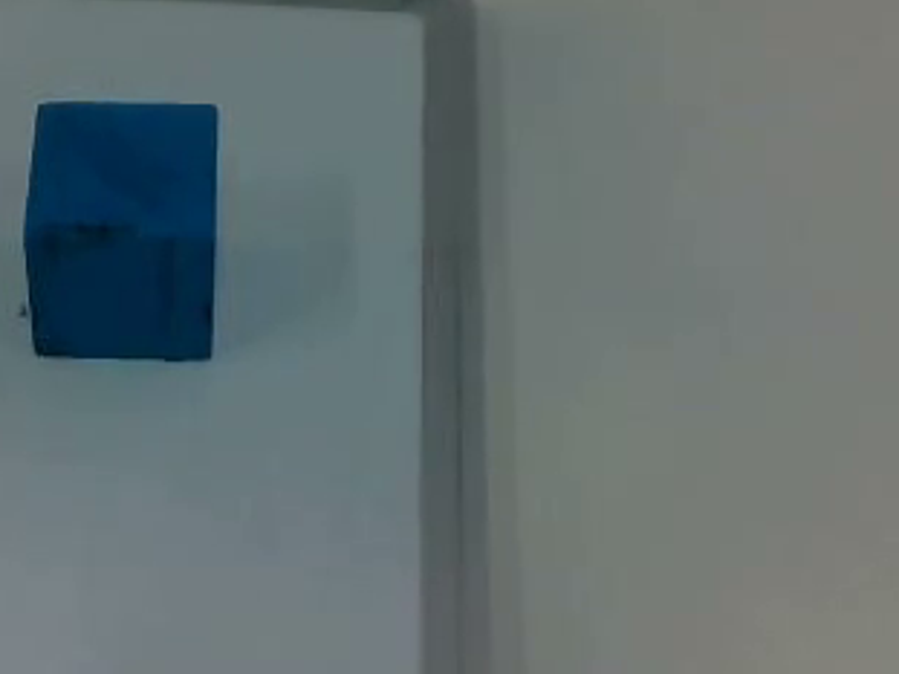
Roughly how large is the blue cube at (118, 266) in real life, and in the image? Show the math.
True size ≈ 6.7 cm
Edge pixels: (116, 355), (123, 104)
Apparent size = √((123 − 116)² + (355 − 104)²) = 251 px
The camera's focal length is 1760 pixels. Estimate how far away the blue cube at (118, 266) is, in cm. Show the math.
Distance from the camera = focal length × true size ÷ apparent size = 1760 × 6.7 ÷ 251 = 47.0 cm
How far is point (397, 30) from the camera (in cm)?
56.7
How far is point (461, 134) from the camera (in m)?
0.53
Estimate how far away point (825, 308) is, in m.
0.49
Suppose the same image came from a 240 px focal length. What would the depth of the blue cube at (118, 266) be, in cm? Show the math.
Distance from the camera = focal length × true size ÷ apparent size = 240 × 6.7 ÷ 251 = 6.4 cm
